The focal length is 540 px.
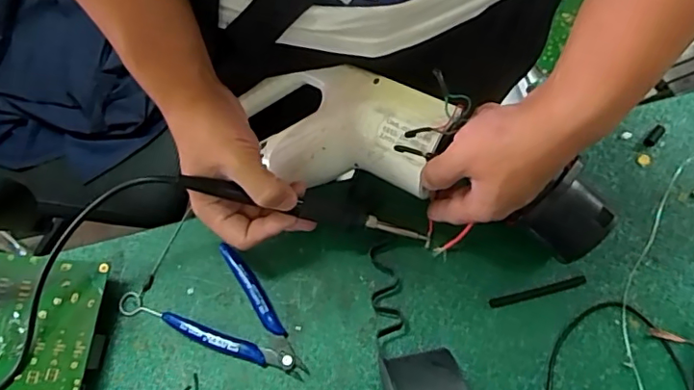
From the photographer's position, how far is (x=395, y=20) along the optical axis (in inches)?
15.48

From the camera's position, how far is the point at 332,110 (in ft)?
1.516

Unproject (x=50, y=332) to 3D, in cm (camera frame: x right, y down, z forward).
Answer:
(-23.3, 10.8, 42.3)

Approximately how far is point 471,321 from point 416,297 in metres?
0.049

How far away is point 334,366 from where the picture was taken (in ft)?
1.452

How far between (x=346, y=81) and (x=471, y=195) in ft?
0.510

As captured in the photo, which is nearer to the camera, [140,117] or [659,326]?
[659,326]

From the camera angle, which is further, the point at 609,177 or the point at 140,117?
the point at 140,117

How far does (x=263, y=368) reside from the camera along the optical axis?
443 mm

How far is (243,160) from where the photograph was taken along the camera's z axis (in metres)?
0.373

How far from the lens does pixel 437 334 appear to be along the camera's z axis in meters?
0.449

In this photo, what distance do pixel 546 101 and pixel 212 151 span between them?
0.219 meters

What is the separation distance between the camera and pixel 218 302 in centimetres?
46.1

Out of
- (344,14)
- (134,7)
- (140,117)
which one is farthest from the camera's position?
(140,117)

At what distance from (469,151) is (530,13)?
0.207 m

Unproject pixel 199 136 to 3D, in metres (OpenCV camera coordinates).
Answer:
(-0.104, -0.041, 0.376)

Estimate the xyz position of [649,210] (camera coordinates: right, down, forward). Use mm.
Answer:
(257, 13, 470)

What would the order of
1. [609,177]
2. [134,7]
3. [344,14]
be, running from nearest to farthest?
[134,7], [344,14], [609,177]

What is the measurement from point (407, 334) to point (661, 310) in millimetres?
207

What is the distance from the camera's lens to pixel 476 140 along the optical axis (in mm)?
351

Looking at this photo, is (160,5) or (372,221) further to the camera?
(372,221)

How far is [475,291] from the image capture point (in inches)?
18.21

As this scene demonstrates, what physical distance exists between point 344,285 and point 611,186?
250 mm
